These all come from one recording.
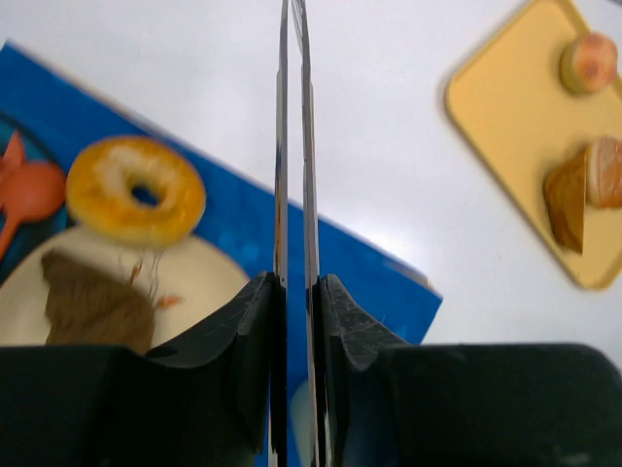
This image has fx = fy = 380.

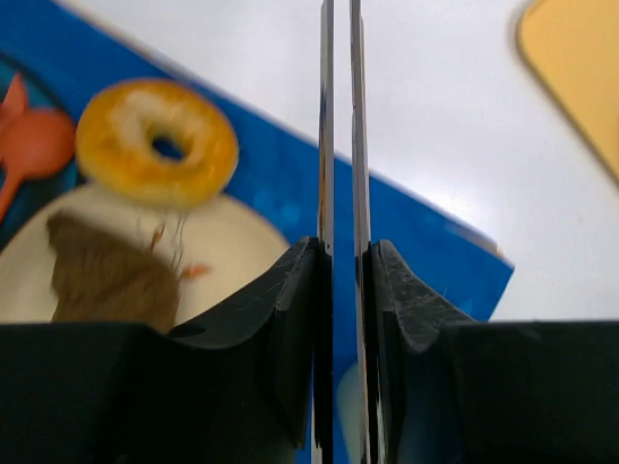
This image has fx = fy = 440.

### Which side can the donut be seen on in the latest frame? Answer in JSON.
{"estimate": "left"}

